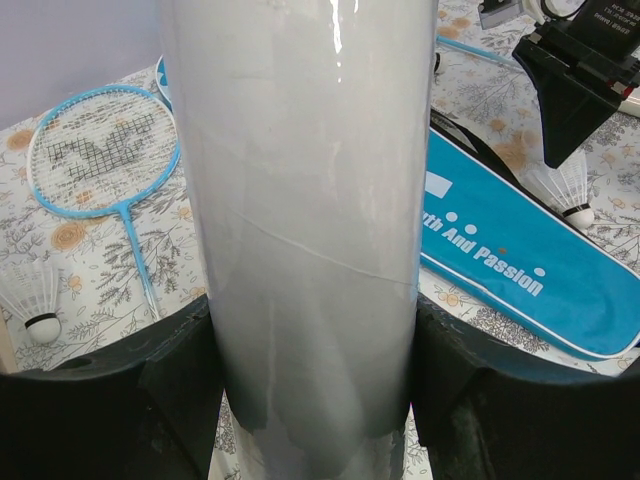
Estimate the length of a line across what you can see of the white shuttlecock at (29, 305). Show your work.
Physical size ≈ 7.5 cm
Opposite edges: (27, 263), (31, 337)
Size in the image = √((31 − 27)² + (337 − 263)²) = 74 px
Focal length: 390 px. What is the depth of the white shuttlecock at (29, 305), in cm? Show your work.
Depth = focal length × physical size / size in the image = 390 × 7.5 / 74 = 39.5 cm
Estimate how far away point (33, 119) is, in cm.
56.1
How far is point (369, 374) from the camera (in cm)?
9.6
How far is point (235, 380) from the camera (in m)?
0.106
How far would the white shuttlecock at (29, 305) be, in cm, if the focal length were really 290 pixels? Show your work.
Depth = focal length × physical size / size in the image = 290 × 7.5 / 74 = 29.4 cm
